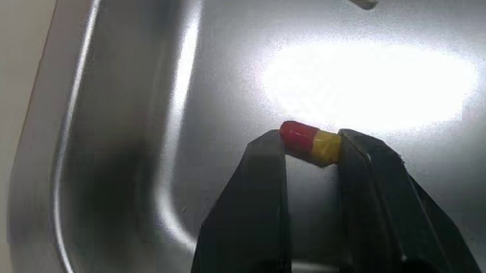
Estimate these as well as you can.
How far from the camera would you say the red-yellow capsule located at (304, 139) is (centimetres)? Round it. 9
